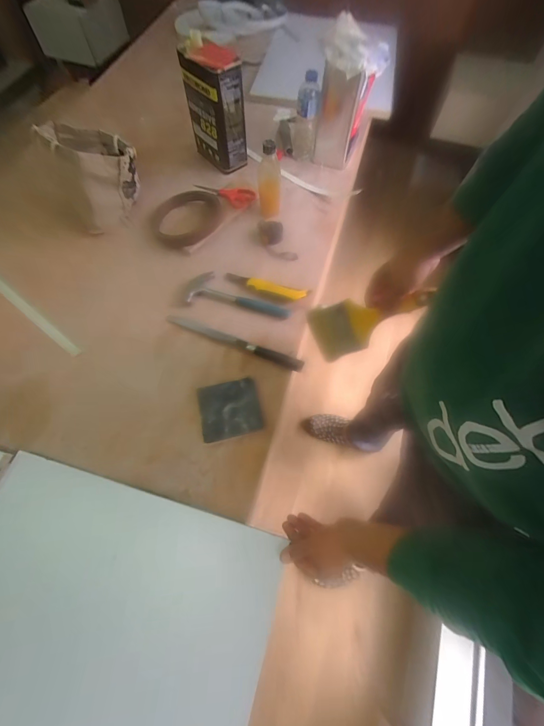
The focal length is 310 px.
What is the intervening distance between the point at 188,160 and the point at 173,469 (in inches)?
34.68

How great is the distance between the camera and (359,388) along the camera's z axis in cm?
118.5

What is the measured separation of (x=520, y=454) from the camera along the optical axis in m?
0.238

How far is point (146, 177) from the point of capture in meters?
0.853

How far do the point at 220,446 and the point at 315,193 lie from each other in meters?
0.714

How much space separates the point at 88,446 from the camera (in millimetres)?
586

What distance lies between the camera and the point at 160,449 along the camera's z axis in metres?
0.585

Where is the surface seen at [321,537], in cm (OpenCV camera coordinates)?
(7.7, 26.8, 47.7)

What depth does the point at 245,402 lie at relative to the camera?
1.970 feet

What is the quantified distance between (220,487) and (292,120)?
1116 mm

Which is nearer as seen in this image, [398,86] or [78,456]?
[78,456]

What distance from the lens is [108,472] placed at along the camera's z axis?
56.2 centimetres

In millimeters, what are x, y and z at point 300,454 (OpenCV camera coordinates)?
(108, 345, 1167)

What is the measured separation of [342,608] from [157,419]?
96.4 cm

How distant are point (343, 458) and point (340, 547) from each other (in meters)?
0.750

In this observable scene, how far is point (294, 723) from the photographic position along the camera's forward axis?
3.059 ft

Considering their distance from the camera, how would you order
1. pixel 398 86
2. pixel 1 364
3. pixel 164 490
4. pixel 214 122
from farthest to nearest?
pixel 398 86, pixel 214 122, pixel 1 364, pixel 164 490

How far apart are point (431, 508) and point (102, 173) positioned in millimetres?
964

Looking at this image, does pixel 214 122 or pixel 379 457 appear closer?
pixel 214 122

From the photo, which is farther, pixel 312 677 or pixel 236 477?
pixel 312 677

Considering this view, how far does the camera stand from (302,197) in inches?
33.47

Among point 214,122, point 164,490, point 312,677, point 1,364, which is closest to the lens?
point 164,490

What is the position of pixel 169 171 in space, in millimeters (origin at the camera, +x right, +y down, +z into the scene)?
(-293, -546, 889)
